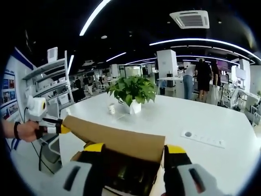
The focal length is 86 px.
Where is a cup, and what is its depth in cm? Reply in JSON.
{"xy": [112, 108], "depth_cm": 72.3}
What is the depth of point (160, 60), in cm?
493.7
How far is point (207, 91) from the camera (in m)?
1.836
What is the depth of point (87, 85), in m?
4.584
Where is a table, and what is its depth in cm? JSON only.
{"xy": [175, 118], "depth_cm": 54.7}
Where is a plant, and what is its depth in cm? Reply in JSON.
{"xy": [132, 90], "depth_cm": 58.9}
